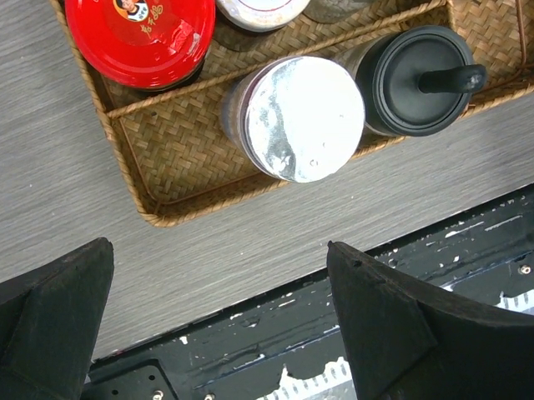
**Question:** remaining fingertip advance to the silver-lidded jar @ (292, 117) (centimeters)? Round it. Return JSON.
**Answer:** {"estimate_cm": 5}

**Question:** how far till the fingertips are even with the red lid @ (143, 37)
I need it in centimeters. Round it. Return JSON.
**Answer:** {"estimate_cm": 8}

**Question:** sideways offset the silver-lidded jar @ (292, 117) vs gripper
I need it in centimeters. Round it. Return JSON. Positive means left.
**Answer:** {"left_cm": -3}

**Question:** Is the red lid @ (143, 37) leftwards compared to the claw? Return JSON.
**Answer:** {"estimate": true}

